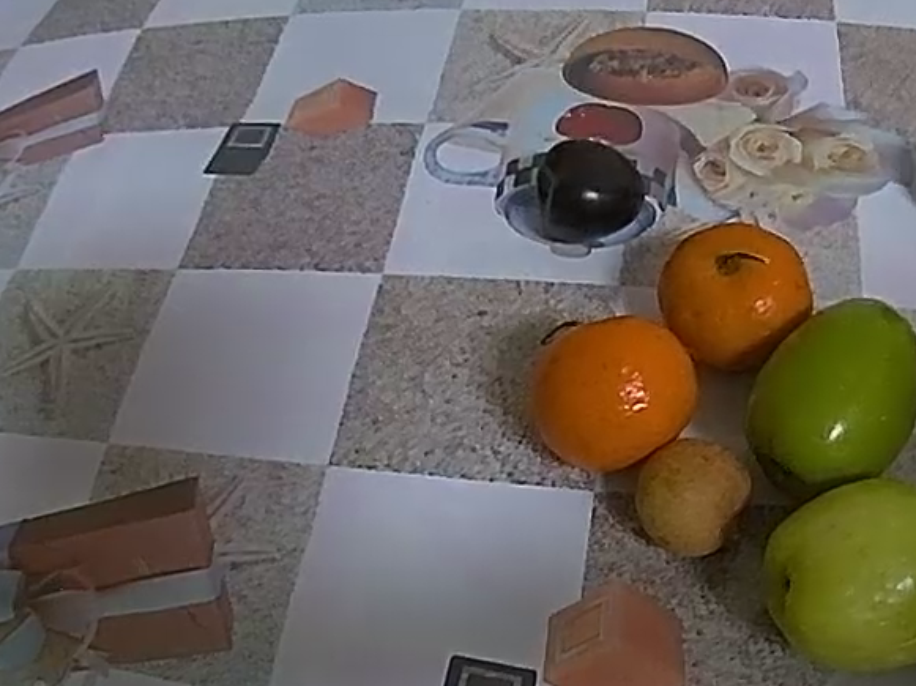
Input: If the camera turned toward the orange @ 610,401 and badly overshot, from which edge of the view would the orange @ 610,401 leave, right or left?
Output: Left.
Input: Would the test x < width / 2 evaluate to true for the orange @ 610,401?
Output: No.
